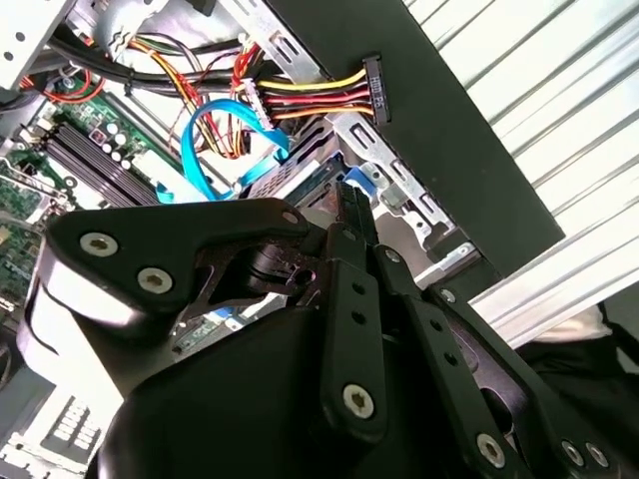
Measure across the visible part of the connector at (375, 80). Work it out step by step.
True span ~ 2.3 cm
Endpoints: (371, 57), (383, 124)
Apparent span = sqrt((383 - 371)**2 + (124 - 57)**2) = 68 px
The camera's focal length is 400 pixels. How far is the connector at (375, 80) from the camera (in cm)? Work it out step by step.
Distance from the camera = focal length * true span / apparent span = 400 * 2.3 / 68 = 13.5 cm
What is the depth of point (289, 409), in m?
0.066
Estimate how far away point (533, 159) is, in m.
0.354
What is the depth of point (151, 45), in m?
0.280
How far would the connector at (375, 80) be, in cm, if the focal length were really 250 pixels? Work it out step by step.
Distance from the camera = focal length * true span / apparent span = 250 * 2.3 / 68 = 8.5 cm
